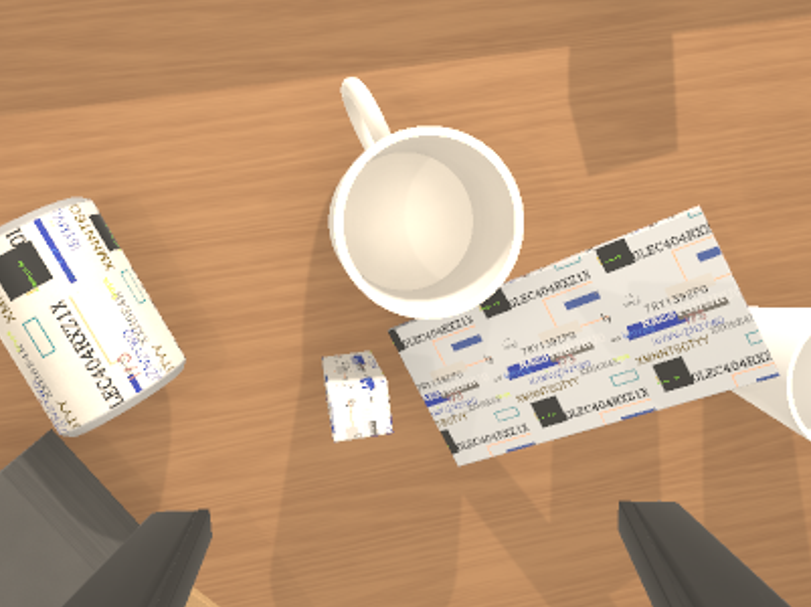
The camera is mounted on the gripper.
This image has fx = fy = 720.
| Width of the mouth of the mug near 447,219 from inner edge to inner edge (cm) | 9 |
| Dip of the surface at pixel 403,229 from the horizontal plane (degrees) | 0 |
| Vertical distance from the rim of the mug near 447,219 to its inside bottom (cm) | 8 |
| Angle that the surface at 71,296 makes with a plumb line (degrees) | 69 |
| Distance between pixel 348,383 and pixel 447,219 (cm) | 13 |
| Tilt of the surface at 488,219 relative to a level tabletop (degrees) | 89 |
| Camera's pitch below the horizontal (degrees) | 79 |
